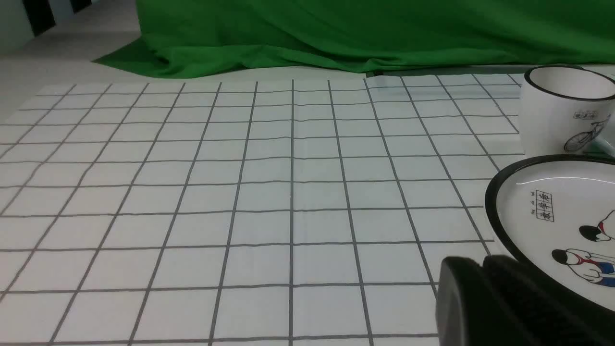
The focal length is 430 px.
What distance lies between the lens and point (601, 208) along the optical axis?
34.5 centimetres

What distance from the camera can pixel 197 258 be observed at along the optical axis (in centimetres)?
31.3

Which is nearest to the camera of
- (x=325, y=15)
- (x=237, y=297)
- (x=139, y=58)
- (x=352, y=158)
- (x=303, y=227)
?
(x=237, y=297)

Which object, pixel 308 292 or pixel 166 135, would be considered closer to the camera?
pixel 308 292

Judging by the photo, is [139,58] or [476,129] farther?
[139,58]

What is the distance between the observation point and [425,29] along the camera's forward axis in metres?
0.592

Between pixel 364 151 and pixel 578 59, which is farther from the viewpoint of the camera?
pixel 578 59

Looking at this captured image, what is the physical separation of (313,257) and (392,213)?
0.081 meters

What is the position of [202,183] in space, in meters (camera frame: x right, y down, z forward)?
(-0.095, 0.005, 0.388)

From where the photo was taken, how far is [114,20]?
80.1 centimetres

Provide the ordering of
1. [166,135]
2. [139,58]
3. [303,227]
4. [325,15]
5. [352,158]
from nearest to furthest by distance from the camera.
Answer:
1. [303,227]
2. [352,158]
3. [166,135]
4. [325,15]
5. [139,58]

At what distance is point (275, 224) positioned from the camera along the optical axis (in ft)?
1.123

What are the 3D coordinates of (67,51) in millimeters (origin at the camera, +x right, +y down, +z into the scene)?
(-371, -195, 671)

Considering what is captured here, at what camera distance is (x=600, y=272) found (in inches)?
11.51

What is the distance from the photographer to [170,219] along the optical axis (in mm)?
348

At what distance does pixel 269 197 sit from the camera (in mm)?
370

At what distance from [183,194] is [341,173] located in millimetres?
142

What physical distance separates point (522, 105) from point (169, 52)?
44.4 centimetres

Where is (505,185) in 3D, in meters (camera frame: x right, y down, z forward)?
(0.158, 0.006, 0.352)

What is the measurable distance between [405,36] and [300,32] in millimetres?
145

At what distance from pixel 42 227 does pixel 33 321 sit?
0.316 feet

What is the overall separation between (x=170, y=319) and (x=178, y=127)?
0.834ft

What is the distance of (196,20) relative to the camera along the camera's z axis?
59.9 centimetres
